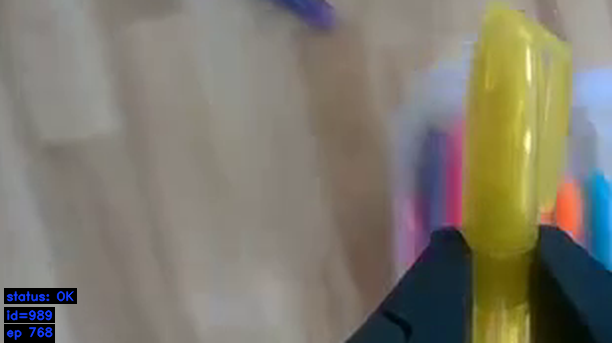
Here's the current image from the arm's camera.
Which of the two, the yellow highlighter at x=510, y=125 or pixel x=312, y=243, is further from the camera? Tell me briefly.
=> Of the yellow highlighter at x=510, y=125 and pixel x=312, y=243, the camera is farther from pixel x=312, y=243.
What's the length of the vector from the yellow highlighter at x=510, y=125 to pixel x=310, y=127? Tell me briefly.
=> A string stretched from the yellow highlighter at x=510, y=125 to pixel x=310, y=127 would measure 246 millimeters.
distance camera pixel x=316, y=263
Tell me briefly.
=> In camera coordinates, pixel x=316, y=263 has a depth of 334 millimeters.
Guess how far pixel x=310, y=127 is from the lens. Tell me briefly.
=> Pixel x=310, y=127 sits 331 millimeters from the camera.
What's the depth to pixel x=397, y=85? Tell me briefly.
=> The camera is separated from pixel x=397, y=85 by 331 millimeters.
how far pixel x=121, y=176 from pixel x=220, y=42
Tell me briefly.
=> The 3D distance between pixel x=121, y=176 and pixel x=220, y=42 comes to 79 millimeters.
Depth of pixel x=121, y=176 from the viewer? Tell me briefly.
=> In camera coordinates, pixel x=121, y=176 has a depth of 330 millimeters.
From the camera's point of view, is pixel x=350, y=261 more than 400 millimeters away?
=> no
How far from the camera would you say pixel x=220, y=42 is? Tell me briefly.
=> Seen from the camera, pixel x=220, y=42 lies at a depth of 328 millimeters.
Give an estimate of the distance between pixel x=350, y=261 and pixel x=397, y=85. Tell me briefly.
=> The distance from pixel x=350, y=261 to pixel x=397, y=85 is 94 millimeters.
